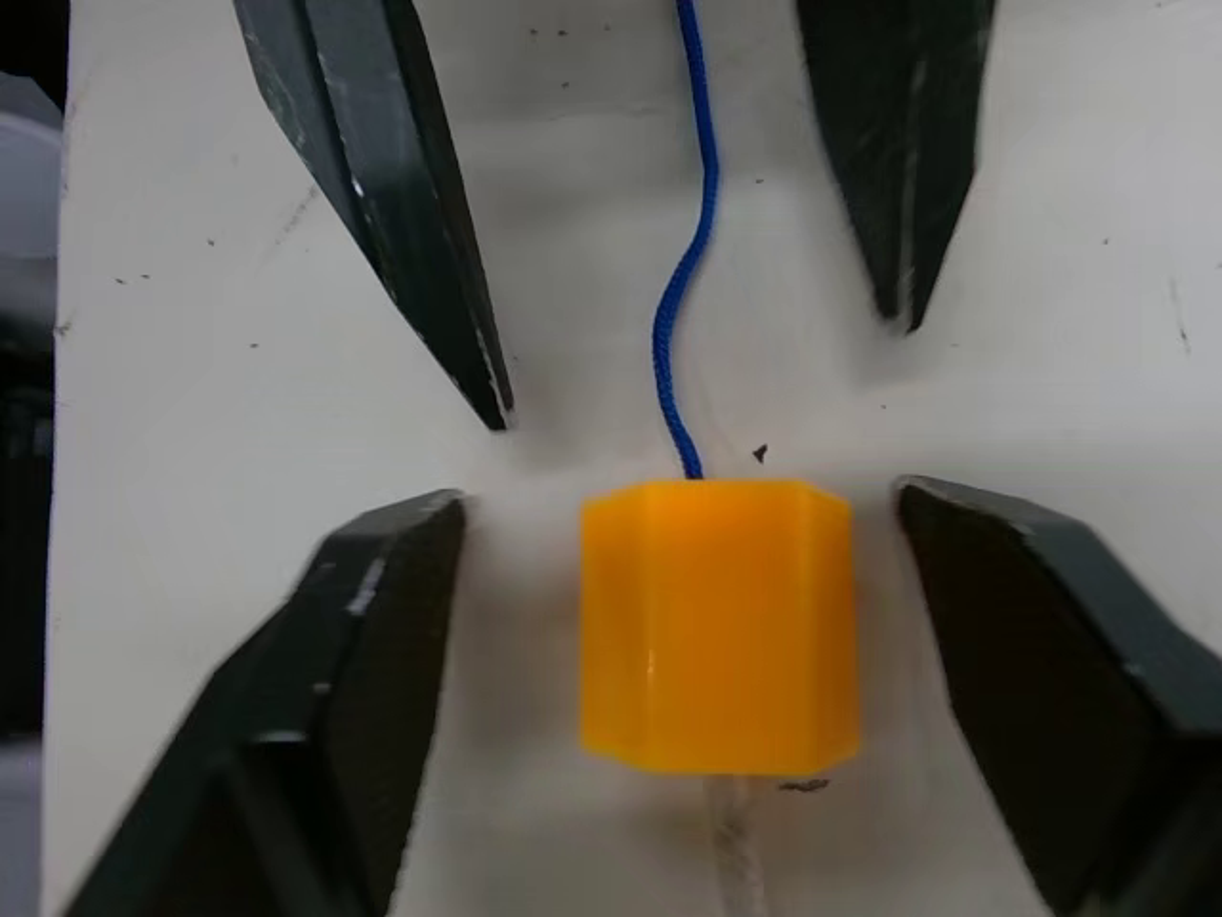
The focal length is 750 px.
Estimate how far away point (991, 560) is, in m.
0.079
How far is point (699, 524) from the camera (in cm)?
7.9
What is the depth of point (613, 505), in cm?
8.5
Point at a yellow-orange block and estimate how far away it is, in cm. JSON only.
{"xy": [718, 631], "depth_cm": 7.6}
